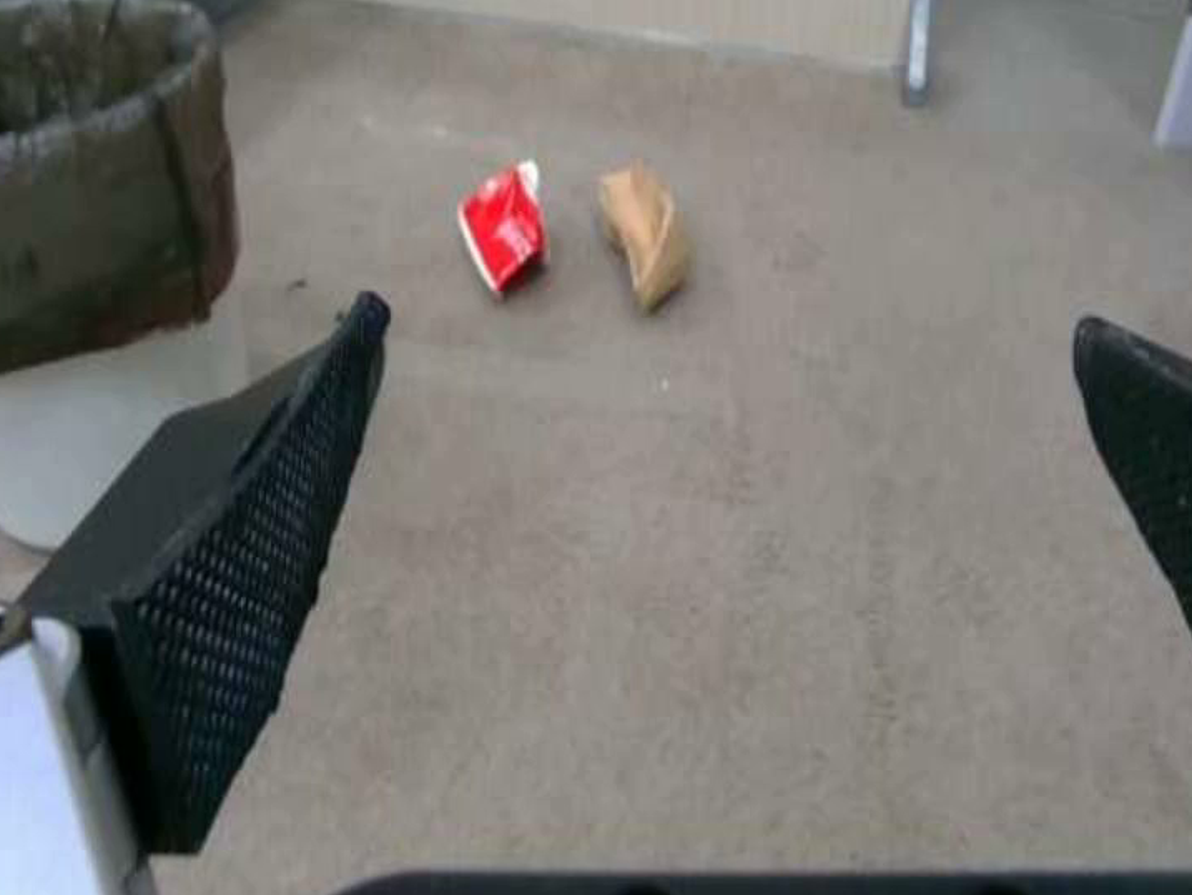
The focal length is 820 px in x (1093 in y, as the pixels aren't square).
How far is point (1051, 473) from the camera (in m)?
0.743
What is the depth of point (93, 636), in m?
0.067
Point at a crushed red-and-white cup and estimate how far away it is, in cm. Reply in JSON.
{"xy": [501, 213], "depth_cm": 93.0}
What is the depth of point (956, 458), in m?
0.751
